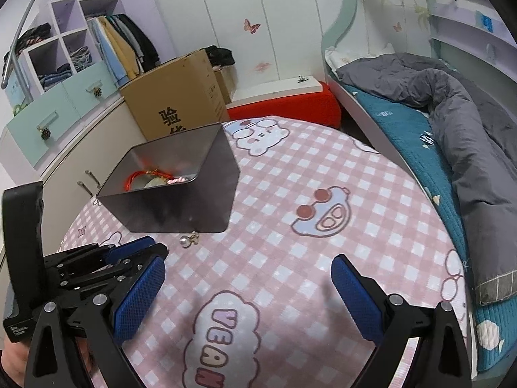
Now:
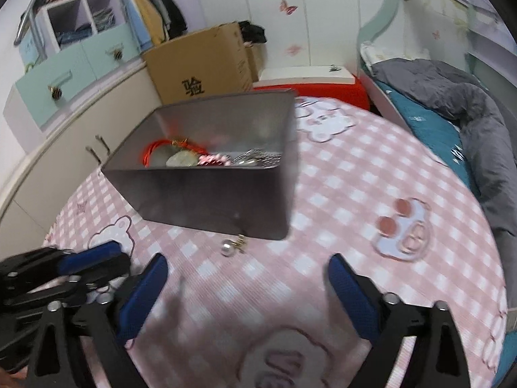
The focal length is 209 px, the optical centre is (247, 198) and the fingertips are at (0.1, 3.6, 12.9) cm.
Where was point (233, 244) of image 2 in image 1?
[188, 238]
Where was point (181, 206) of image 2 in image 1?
[154, 218]
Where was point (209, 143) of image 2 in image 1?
[175, 169]
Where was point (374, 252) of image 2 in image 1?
[293, 232]
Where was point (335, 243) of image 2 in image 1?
[260, 229]
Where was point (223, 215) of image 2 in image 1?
[182, 220]
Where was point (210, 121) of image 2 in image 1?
[174, 153]
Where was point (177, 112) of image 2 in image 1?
[148, 148]
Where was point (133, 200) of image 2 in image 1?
[122, 218]
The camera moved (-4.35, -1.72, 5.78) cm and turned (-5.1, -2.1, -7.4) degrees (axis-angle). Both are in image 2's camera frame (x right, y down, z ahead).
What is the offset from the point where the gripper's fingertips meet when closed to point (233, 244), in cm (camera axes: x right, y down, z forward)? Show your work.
In image 1: (188, 238)
Lens distortion: too large to triangulate
Estimated depth ≈ 14.3 cm
Right of the camera = (x − centre x) × depth / focal length = (233 − 247) × 14.3 / 209 = -1.0 cm
Down from the camera = (y − centre y) × depth / focal length = (244 − 198) × 14.3 / 209 = 3.1 cm
From the fingertips = (right, down, depth) − fingertips = (-1.0, 3.1, 14.3) − (0.1, 3.6, 12.9) = (-1.1, -0.5, 1.4) cm
If I closed now, would that point be between the fingertips? maybe
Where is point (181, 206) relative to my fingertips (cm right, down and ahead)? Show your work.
In image 1: (154, 218)
Lens distortion: too large to triangulate
Estimated depth ≈ 13.7 cm
Right of the camera ≈ -4.5 cm
Down from the camera ≈ 0.6 cm
From the fingertips = (right, down, depth) − fingertips = (-4.5, 0.6, 13.7) − (0.1, 3.6, 12.9) = (-4.6, -3.0, 0.8) cm
If I closed now, would that point be between the fingertips? no
